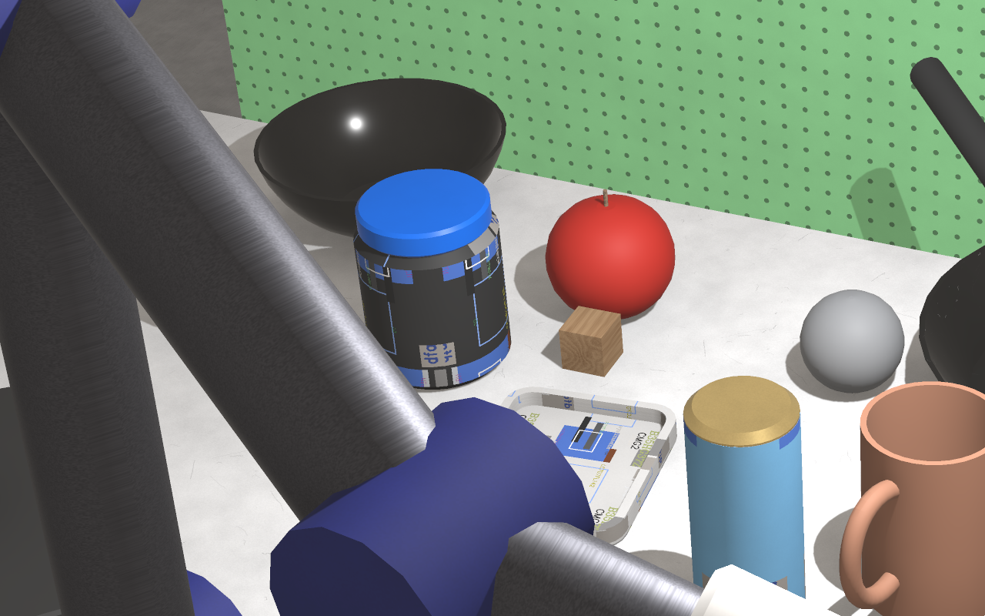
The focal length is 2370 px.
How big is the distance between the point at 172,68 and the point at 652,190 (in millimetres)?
2070

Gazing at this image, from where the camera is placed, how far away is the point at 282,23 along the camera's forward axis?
6.749 ft

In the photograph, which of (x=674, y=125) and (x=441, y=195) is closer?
(x=441, y=195)

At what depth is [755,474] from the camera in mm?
1066

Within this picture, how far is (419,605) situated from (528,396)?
723 mm

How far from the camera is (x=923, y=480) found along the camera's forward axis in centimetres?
109.0

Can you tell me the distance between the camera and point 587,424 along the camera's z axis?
1.300 metres

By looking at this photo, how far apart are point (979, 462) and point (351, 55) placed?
1.049 m

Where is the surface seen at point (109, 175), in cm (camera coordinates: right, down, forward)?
(-10.7, -3.7, 66.1)

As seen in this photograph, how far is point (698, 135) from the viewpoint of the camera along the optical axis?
1896 millimetres

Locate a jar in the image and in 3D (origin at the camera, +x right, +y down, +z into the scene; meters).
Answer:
[433,276], at (-0.032, -0.017, 1.300)

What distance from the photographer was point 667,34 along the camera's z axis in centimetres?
186.0

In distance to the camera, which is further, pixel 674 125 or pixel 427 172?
pixel 674 125

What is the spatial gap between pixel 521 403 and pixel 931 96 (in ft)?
1.110

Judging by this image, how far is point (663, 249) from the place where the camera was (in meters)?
1.360

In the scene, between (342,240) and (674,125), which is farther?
(674,125)

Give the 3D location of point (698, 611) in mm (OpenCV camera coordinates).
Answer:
(52, 77, 602)

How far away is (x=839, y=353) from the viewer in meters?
1.273

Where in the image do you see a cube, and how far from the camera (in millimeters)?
(591, 341), 1333 millimeters
